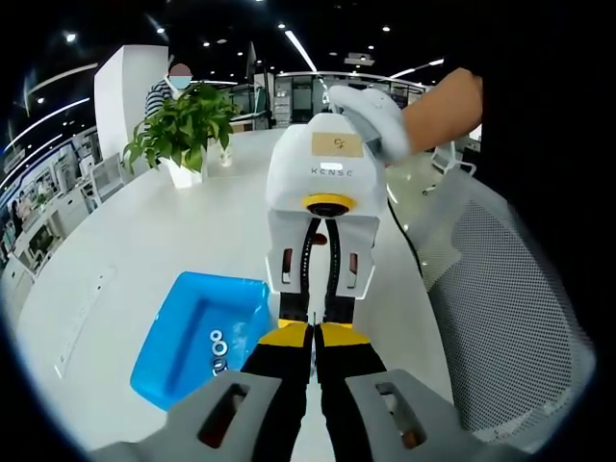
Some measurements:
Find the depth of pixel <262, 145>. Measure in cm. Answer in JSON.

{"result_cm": 101.8}

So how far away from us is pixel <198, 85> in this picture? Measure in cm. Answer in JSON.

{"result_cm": 42.9}

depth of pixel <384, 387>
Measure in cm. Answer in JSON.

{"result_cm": 4.9}

